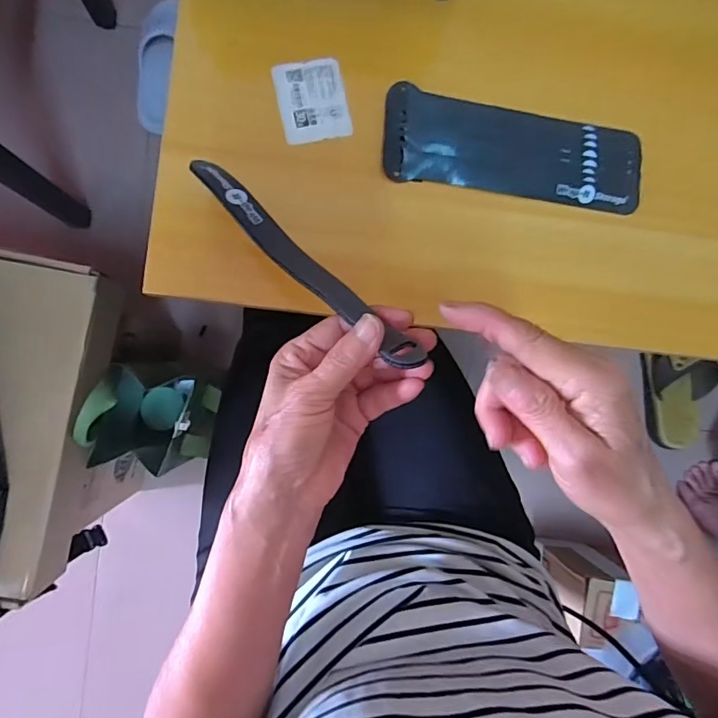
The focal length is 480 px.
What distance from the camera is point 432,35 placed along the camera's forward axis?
399 mm

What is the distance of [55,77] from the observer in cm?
83.2

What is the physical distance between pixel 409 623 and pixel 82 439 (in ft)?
1.159

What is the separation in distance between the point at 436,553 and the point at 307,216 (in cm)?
28.5

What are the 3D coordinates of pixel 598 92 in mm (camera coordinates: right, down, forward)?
(203, -226, 409)

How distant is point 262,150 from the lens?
34.5 centimetres

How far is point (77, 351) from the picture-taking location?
1.522ft

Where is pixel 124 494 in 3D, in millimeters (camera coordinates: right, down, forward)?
(-362, 210, 745)

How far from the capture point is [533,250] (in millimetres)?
361

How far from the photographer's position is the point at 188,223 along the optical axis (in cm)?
33.0

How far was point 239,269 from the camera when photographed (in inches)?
13.52

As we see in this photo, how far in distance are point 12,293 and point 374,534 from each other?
40.3 cm

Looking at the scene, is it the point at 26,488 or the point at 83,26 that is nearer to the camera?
the point at 26,488

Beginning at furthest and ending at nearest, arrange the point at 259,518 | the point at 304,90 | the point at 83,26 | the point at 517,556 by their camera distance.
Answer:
1. the point at 83,26
2. the point at 517,556
3. the point at 304,90
4. the point at 259,518

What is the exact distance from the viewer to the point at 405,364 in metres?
0.244

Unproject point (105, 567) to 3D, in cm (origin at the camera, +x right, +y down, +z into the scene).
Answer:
(-44.4, 36.4, 84.2)

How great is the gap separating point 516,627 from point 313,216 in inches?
12.75

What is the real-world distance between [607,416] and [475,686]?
180 mm

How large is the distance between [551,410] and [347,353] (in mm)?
101

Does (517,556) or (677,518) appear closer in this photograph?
(677,518)

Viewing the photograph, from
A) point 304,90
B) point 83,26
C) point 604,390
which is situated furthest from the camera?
point 83,26

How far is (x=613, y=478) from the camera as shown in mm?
214

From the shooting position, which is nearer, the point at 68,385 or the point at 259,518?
the point at 259,518
